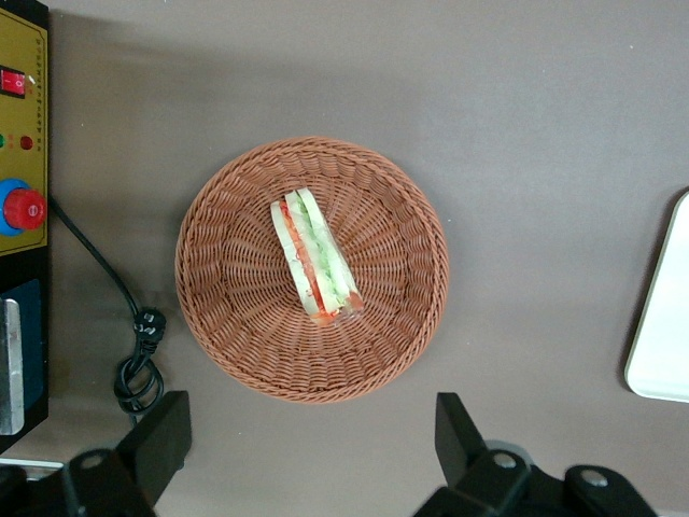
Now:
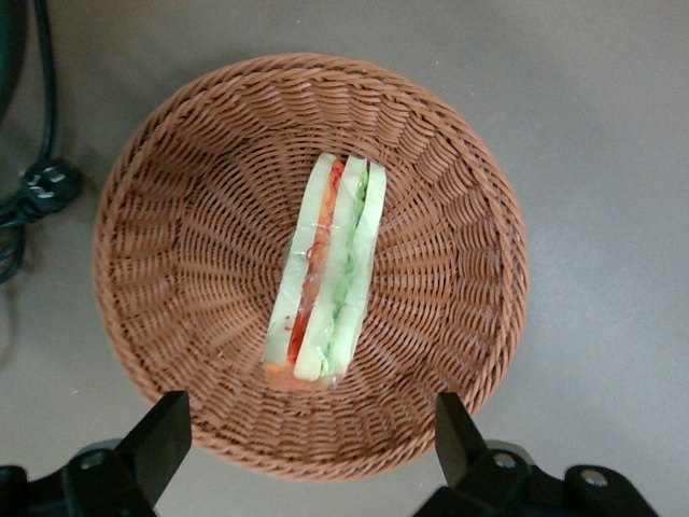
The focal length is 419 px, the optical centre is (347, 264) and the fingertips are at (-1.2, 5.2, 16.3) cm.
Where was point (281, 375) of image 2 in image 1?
[321, 316]
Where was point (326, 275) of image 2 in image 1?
[312, 259]
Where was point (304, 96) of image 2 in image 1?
[241, 184]
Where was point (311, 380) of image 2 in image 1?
[336, 312]
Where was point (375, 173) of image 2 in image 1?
[303, 194]
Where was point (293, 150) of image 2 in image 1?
[256, 213]
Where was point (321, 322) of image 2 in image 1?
[323, 282]
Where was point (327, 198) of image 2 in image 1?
[288, 224]
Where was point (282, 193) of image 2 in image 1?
[267, 239]
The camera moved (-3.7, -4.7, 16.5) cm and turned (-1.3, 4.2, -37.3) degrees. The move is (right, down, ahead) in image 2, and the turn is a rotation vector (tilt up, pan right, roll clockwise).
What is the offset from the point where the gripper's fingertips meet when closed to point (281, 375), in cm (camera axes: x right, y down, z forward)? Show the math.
In image 1: (321, 316)
Lens distortion: small
Corrected for the turn = (321, 316) rotated by (1.3, -4.2, 37.3) degrees = (269, 271)
Disparity in y = 271 - 375 = -104 px
Pixels from centre = 271 - 264 = 7 px
Depth = (focal length * move down - pixels from centre * move ahead) / disparity = (419 * (-4.7) - 7 * 16.5) / (-104) = (-1969.3 - 115.5) / (-104) = -2084.8 / (-104) = 20.0 cm
Right of the camera = (x - centre x) * depth / focal length = (281 - 347) * 20.0 / 419 = -3.2 cm
Down from the camera = (y - centre y) * depth / focal length = (375 - 264) * 20.0 / 419 = 5.3 cm
Offset = (right, down, depth) - fingertips = (-3.2, 5.3, 20.0) - (-1.2, 5.2, 16.3) = (-2.0, 0.1, 3.7) cm
Is that point where the fingertips would close? no
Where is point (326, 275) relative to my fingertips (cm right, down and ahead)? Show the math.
In image 1: (312, 259)
Lens distortion: small
Corrected for the turn = (312, 259) rotated by (1.3, -4.2, 37.3) degrees = (296, 220)
Disparity in y = 220 - 275 = -55 px
Pixels from centre = 220 - 264 = -44 px
Depth = (focal length * move down - pixels from centre * move ahead) / disparity = (419 * (-4.7) - (-44) * 16.5) / (-55) = (-1969.3 - (-726)) / (-55) = -1243.3 / (-55) = 22.6 cm
Right of the camera = (x - centre x) * depth / focal length = (326 - 347) * 22.6 / 419 = -1.1 cm
Down from the camera = (y - centre y) * depth / focal length = (275 - 264) * 22.6 / 419 = 0.6 cm
Offset = (right, down, depth) - fingertips = (-1.1, 0.6, 22.6) - (-1.2, 5.2, 16.3) = (0.1, -4.6, 6.3) cm
Is that point where the fingertips would close? no
